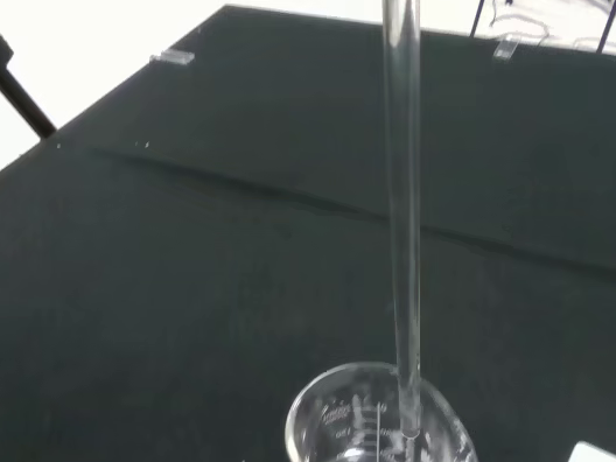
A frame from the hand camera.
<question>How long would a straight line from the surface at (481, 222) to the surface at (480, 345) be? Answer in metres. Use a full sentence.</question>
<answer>Measured point to point, the surface at (481, 222) and the surface at (480, 345) are 0.123 metres apart.</answer>
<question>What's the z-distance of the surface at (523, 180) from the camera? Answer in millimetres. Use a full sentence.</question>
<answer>The range from the camera to the surface at (523, 180) is 573 millimetres.</answer>
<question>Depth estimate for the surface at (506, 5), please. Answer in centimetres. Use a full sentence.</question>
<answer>The surface at (506, 5) is at a depth of 263.9 centimetres.</answer>
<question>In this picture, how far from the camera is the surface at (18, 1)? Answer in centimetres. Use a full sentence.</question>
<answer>The range from the camera to the surface at (18, 1) is 275.7 centimetres.</answer>
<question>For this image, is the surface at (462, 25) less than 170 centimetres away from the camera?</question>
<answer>no</answer>
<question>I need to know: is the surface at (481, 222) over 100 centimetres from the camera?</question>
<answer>no</answer>
